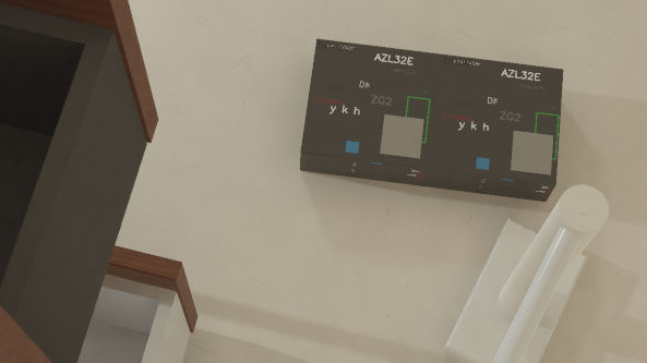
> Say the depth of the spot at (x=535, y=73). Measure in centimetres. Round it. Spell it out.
Eighty-seven centimetres.
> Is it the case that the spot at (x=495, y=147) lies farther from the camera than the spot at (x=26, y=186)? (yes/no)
Yes.
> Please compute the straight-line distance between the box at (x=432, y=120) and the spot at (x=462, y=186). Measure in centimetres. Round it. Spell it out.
Five centimetres.
